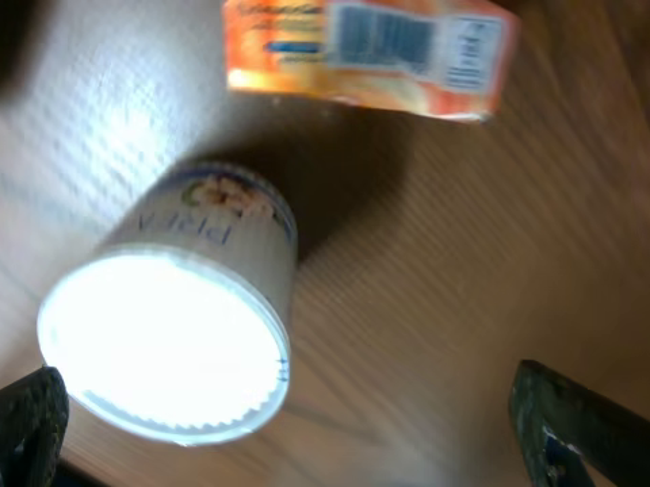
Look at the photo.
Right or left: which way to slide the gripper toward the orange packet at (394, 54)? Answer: Right, judging by the image.
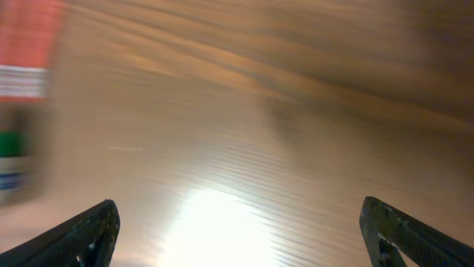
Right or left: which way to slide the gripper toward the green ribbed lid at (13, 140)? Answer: Left, judging by the image.
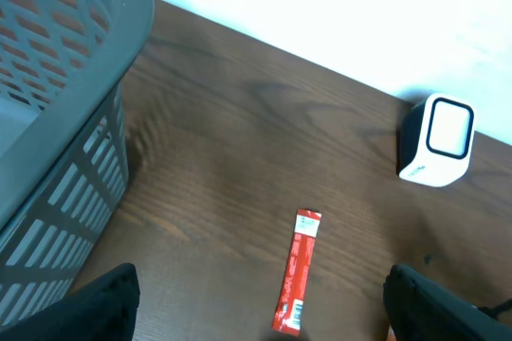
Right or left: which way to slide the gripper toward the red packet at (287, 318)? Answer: Right, judging by the image.
